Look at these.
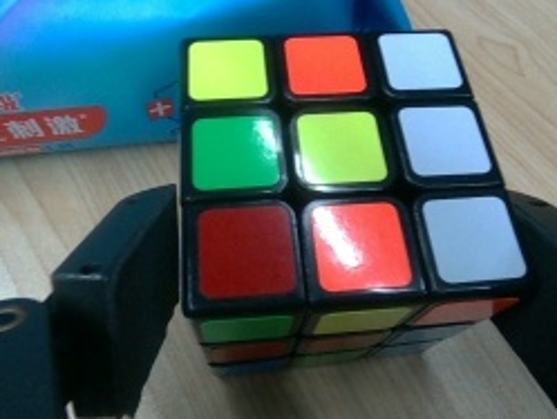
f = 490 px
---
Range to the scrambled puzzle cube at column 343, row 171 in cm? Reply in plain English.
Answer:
Seen from the camera, the scrambled puzzle cube at column 343, row 171 lies at a depth of 7.4 centimeters.
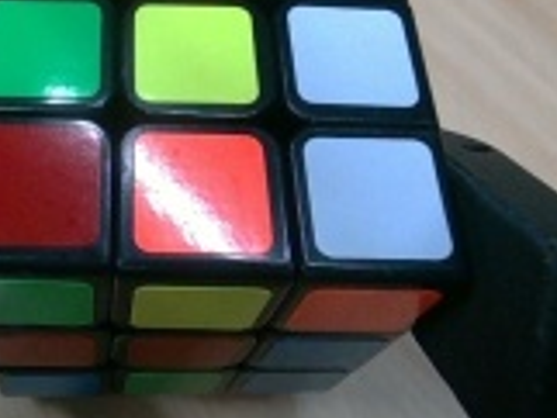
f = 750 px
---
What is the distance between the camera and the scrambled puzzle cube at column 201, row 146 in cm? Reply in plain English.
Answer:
Seen from the camera, the scrambled puzzle cube at column 201, row 146 lies at a depth of 7.2 centimeters.
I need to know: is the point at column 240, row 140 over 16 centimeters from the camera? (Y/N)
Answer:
N
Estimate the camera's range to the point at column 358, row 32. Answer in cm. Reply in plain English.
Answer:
The point at column 358, row 32 is at a depth of 8.1 centimeters.
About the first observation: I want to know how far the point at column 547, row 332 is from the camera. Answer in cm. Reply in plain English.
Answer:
Relative to the camera, the point at column 547, row 332 sits at a depth of 7.1 centimeters.
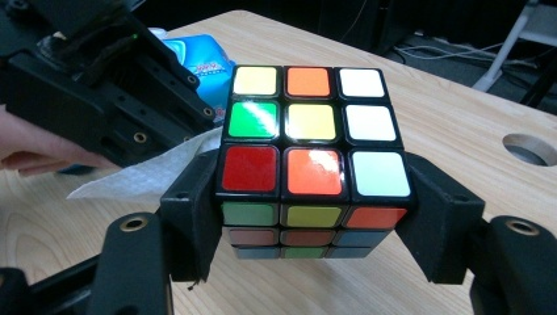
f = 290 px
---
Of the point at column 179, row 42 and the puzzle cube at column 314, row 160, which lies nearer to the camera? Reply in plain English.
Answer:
Checking the point at column 179, row 42 against the puzzle cube at column 314, row 160, the one with less depth is the puzzle cube at column 314, row 160.
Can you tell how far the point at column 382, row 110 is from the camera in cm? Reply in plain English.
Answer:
Looking through the camera, the point at column 382, row 110 is about 8.4 centimeters away.
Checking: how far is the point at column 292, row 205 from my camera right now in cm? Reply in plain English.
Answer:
The point at column 292, row 205 has a depth from the camera of 6.9 centimeters.
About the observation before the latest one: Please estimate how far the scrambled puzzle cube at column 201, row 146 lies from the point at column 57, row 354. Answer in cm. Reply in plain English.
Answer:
The point at column 57, row 354 lies at a distance from the scrambled puzzle cube at column 201, row 146 of about 3.4 centimeters.
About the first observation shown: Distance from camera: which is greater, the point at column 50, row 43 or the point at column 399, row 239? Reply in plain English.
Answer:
Comparing the point at column 50, row 43 with the point at column 399, row 239, the object at greater depth is the point at column 50, row 43.
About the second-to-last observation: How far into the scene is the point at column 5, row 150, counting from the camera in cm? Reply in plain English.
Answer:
The distance between the lens and the point at column 5, row 150 is 6.8 centimeters.
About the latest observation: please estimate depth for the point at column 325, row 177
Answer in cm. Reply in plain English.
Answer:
Along the camera's viewing axis, the point at column 325, row 177 is 7.1 centimeters out.
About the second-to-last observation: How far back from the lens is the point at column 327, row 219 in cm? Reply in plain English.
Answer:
The range from the camera to the point at column 327, row 219 is 7.2 centimeters.
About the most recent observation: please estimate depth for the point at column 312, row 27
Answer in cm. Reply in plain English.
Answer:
Seen from the camera, the point at column 312, row 27 lies at a depth of 146.1 centimeters.
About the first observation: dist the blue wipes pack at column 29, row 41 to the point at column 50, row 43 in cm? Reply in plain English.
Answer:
The blue wipes pack at column 29, row 41 and the point at column 50, row 43 sit about 0.4 centimeters from each other.
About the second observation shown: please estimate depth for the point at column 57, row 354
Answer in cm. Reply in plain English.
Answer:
From the lens, the point at column 57, row 354 is about 8.8 centimeters away.
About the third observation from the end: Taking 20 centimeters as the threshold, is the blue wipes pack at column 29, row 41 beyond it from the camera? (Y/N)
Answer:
N
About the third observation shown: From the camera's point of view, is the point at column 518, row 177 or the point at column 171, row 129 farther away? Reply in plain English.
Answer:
Of the point at column 171, row 129 and the point at column 518, row 177, the one with the larger depth is the point at column 518, row 177.
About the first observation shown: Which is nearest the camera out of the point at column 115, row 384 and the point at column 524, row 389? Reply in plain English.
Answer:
For the point at column 115, row 384 versus the point at column 524, row 389, closer to the camera is the point at column 115, row 384.
